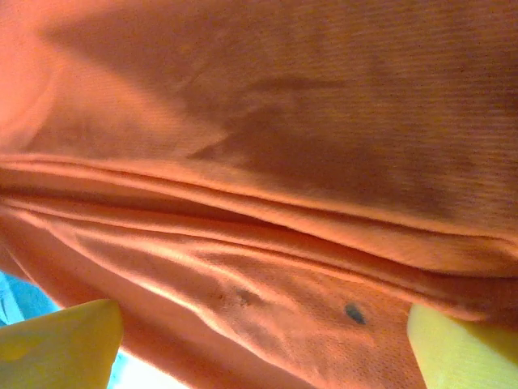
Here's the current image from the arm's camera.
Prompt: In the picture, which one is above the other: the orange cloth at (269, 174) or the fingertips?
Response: The orange cloth at (269, 174).

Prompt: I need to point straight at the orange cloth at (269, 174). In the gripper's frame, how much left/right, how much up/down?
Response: 0.1cm right; 3.6cm up.

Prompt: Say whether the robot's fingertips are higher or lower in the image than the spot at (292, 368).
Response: Higher.

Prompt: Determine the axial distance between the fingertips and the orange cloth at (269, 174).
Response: 2.1cm.

